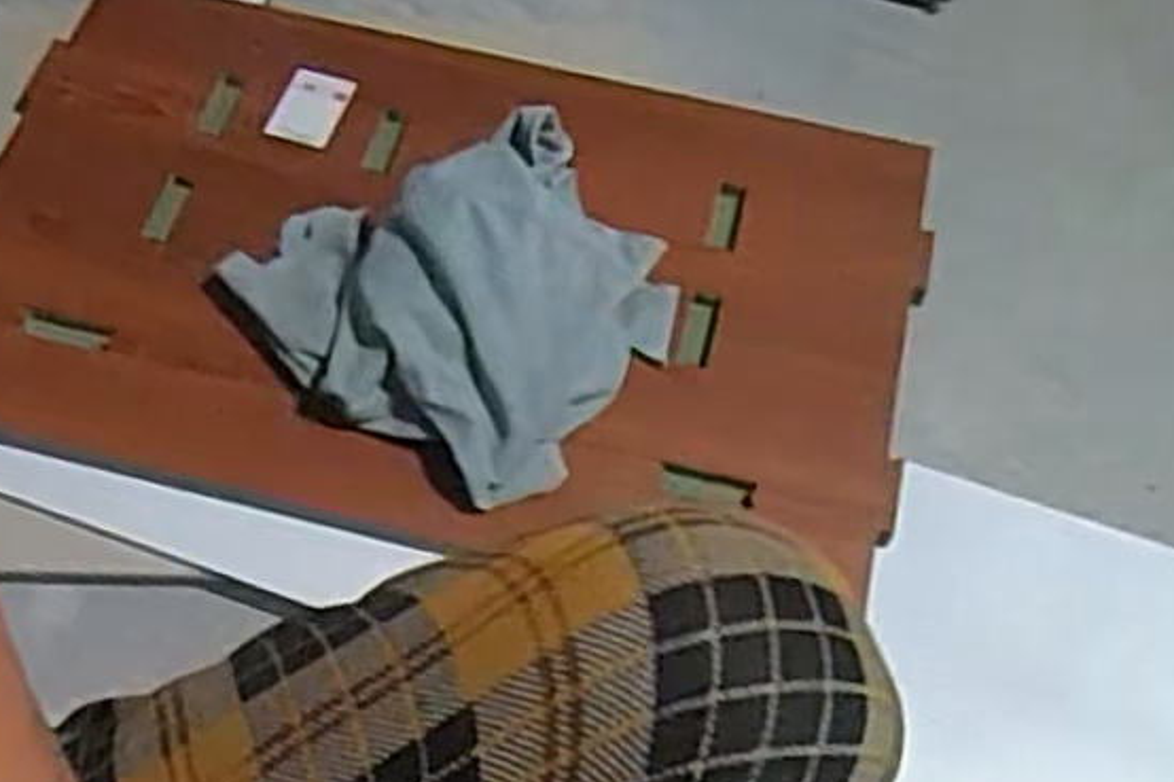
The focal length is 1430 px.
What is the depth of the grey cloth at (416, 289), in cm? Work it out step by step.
Endpoints: (305, 211), (539, 498)
Actual size ≈ 20.7 cm
Apparent size = √((539 − 305)² + (498 − 211)²) = 370 px
Depth = focal length × actual size / apparent size = 1430 × 20.7 / 370 = 80.0 cm
